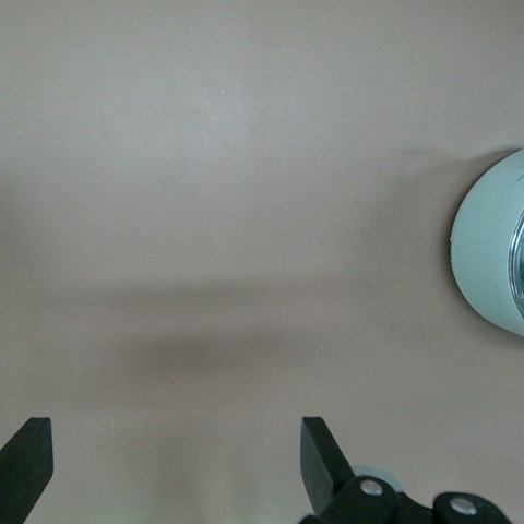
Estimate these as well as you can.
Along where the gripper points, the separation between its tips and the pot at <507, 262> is 29 centimeters.
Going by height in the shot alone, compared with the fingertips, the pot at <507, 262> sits higher.
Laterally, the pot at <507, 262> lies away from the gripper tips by 33 centimeters right.
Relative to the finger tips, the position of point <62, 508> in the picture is lower.
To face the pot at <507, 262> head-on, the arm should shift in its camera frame up.
